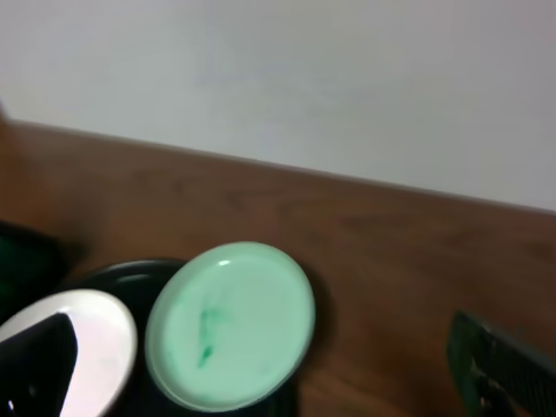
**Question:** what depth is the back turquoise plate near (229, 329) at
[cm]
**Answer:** 41.1 centimetres

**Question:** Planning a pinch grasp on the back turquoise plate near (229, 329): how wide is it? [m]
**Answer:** 0.188 metres

